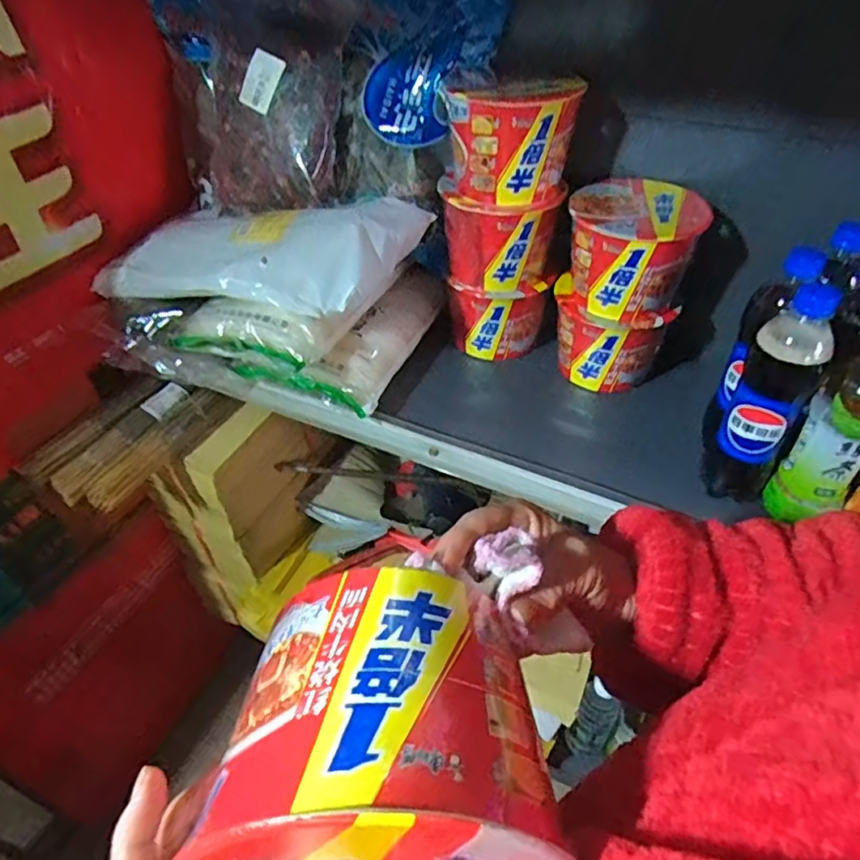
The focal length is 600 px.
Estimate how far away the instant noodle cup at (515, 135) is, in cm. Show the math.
Endpoints: (442, 95), (584, 95)
True span: about 15.3 cm
Span in the image = 584 - 442 = 142 px
Distance = focal length * true span / span in the image = 600 * 15.3 / 142 = 64.6 cm
